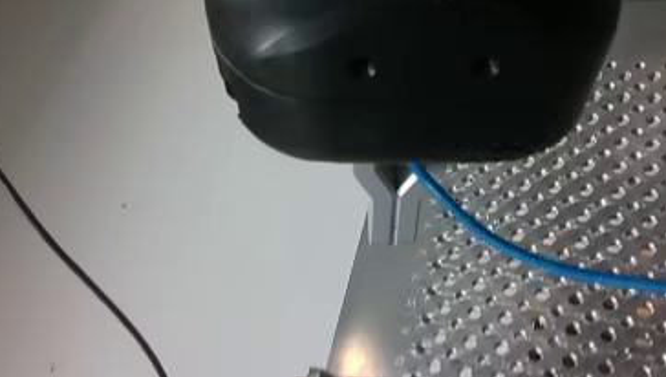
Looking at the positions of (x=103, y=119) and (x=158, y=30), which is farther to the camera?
(x=158, y=30)

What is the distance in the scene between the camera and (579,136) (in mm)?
402

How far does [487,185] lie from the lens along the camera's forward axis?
1.329 feet

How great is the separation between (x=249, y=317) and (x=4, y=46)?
54.12 inches

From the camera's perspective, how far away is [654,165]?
37.4 cm

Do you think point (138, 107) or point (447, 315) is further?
point (138, 107)

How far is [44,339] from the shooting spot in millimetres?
1231

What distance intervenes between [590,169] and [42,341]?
1.22 meters

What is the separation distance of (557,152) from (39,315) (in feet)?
4.05

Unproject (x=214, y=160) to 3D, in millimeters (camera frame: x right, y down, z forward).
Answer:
(-274, -66, 1307)

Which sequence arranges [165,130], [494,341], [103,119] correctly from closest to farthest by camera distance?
[494,341]
[165,130]
[103,119]

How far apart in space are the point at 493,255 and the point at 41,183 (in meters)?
1.40

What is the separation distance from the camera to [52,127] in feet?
5.16

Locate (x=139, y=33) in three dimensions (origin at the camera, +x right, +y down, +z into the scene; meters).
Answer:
(-0.559, -0.448, 1.653)

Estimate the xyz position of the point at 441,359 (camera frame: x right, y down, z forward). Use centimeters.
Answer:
(7.1, 11.1, 35.6)

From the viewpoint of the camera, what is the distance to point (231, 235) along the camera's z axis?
118.6 centimetres

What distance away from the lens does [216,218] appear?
4.005 feet

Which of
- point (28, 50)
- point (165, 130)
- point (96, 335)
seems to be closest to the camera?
point (96, 335)

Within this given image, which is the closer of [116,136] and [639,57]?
[639,57]

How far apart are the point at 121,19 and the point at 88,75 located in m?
0.22

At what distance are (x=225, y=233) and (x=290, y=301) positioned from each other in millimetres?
227

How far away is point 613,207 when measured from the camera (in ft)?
1.21

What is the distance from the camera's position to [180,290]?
3.832 ft
